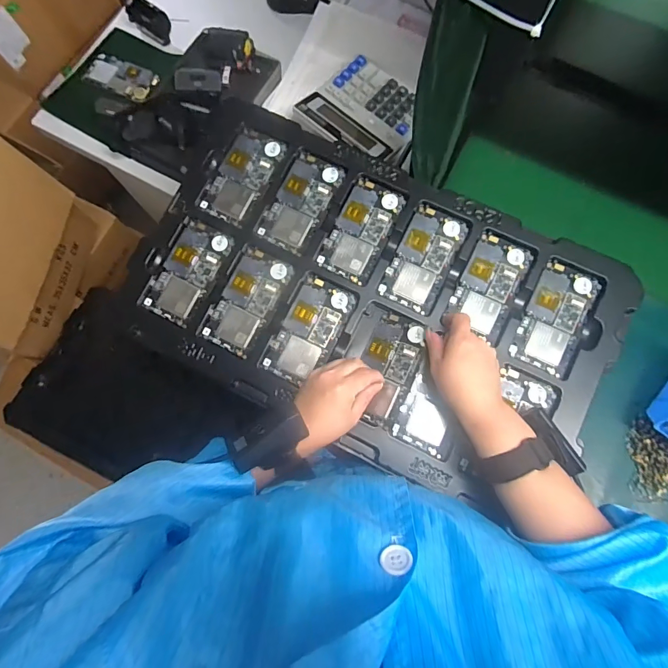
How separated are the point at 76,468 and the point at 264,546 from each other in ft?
2.690

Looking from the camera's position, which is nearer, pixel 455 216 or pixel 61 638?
pixel 61 638

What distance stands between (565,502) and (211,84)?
73.2 centimetres

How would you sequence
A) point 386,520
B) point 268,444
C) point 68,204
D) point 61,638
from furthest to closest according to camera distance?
point 68,204 > point 268,444 > point 386,520 > point 61,638

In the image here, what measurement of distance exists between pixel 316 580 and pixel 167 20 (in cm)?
87.8

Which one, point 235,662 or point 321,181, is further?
point 321,181

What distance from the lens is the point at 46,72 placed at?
3.133ft

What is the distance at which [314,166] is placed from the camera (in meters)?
0.495

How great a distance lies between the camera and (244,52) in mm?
622

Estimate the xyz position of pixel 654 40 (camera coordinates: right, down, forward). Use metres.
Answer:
(0.656, -0.600, 0.800)

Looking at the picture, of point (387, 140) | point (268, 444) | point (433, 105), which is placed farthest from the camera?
point (387, 140)

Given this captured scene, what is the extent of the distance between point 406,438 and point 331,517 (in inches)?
7.54

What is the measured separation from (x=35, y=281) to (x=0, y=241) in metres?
0.094

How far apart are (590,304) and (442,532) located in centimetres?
33.8

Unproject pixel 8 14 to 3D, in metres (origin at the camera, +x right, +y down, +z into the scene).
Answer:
(-0.707, -0.695, 0.850)

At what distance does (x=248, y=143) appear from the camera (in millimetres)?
500

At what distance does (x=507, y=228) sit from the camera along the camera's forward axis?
1.534 feet

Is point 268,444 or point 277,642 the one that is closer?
point 277,642

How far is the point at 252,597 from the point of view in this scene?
0.220 metres

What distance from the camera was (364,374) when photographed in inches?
15.72

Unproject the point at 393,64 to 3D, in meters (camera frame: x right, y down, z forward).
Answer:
(0.094, -0.427, 0.619)

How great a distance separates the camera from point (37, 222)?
0.756m

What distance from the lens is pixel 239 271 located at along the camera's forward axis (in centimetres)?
47.7
